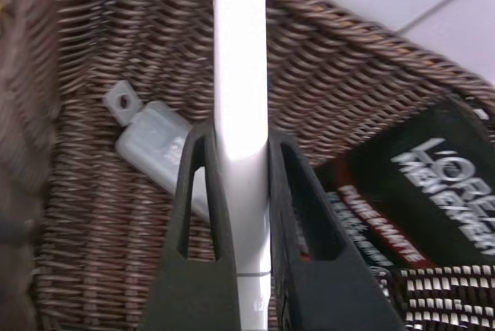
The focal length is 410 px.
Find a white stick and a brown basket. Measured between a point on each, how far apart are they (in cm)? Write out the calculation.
White stick: pixel (241, 41), depth ≈ 16.3 cm
Brown basket: pixel (90, 15), depth ≈ 19.1 cm
Difference across the image ≈ 7.2 cm
Depth difference = 19.1 − 16.3 = 2.8 cm
Total distance = √(difference across the image² + depth difference²) = √(7.2² + 2.8²) = 7.7 cm
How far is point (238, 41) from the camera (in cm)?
16.3
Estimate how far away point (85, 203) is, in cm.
20.9
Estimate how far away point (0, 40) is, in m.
0.125
